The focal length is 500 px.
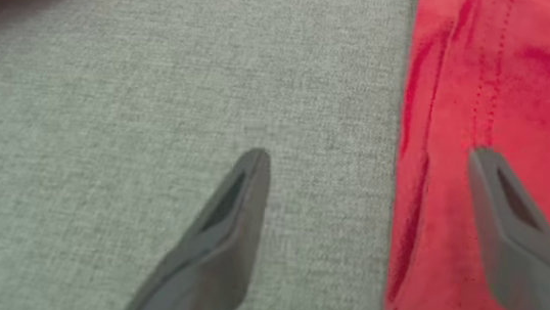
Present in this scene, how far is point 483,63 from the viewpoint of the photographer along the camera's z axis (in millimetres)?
145

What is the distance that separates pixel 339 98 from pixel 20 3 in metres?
0.135

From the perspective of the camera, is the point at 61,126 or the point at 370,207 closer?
the point at 370,207

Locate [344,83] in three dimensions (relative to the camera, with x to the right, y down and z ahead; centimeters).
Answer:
(2.3, -2.4, 16.8)

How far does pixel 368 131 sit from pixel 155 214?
6.6 cm

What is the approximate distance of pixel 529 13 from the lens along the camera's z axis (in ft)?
0.467

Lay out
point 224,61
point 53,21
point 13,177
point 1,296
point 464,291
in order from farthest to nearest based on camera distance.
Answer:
point 53,21, point 224,61, point 13,177, point 1,296, point 464,291

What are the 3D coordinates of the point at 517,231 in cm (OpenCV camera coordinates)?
(4.1, 1.3, 7.9)

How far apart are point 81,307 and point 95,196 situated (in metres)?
0.032

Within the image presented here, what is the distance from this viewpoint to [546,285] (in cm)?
6.9

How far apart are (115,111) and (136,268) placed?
57mm

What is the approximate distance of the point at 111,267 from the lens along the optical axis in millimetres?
135

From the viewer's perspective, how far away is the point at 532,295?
0.233 ft

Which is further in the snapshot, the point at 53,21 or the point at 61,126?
the point at 53,21

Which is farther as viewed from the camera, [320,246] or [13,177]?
[13,177]

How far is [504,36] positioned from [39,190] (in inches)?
5.66

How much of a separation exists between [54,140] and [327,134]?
0.271ft

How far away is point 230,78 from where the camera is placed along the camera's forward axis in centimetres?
17.3

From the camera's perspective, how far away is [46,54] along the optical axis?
0.188 metres

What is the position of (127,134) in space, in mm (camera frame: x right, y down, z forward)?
(-44, -6, 162)

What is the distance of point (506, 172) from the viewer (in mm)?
92

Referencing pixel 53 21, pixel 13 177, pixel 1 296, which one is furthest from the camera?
pixel 53 21

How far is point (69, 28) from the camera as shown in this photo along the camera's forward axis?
19.8 centimetres
